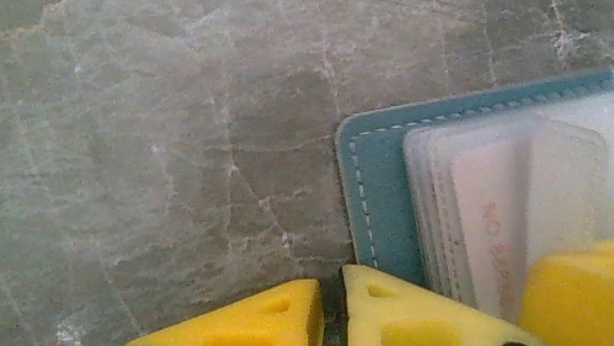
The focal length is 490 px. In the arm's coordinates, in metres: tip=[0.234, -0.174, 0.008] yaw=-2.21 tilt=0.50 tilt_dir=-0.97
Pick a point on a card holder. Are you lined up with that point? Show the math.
Card holder: pixel (372, 175)
Spot straight below the gripper: (327, 291)
Offset right in the picture ≈ 0.009 m
Offset up in the picture ≈ 0.022 m
Picture right, in the arm's axes = (cos(yaw), sin(yaw)) = (cos(-2.21), sin(-2.21)) = (-0.597, -0.803)
Picture up, in the arm's axes = (-sin(yaw), cos(yaw)) = (0.803, -0.597)
Move = offset right × picture right + offset up × picture up = 0.009 × (-0.597, -0.803) + 0.022 × (0.803, -0.597) = (0.012, -0.020) m
Target = tip + move = (0.234, -0.174) + (0.012, -0.020) = (0.246, -0.194) m
Length of the move = √(0.012² + (-0.020)²) = 0.023 m
Lined up (within 0.02 m)? 0.023 ≥ 0.02, so no
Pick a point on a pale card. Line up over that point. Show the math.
Pale card: pixel (495, 212)
Spot straight below the gripper: (327, 291)
Offset right in the picture ≈ 0.031 m
Offset up in the picture ≈ 0.015 m
Picture right, in the arm's axes = (cos(yaw), sin(yaw)) = (cos(-2.21), sin(-2.21)) = (-0.597, -0.803)
Picture up, in the arm's axes = (-sin(yaw), cos(yaw)) = (0.803, -0.597)
Move = offset right × picture right + offset up × picture up = 0.031 × (-0.597, -0.803) + 0.015 × (0.803, -0.597) = (-0.006, -0.034) m
Target = tip + move = (0.234, -0.174) + (-0.006, -0.034) = (0.228, -0.208) m
Length of the move = √((-0.006)² + (-0.034)²) = 0.035 m
Lined up to begin with (within 0.02 m)? 0.035 ≥ 0.02, so no
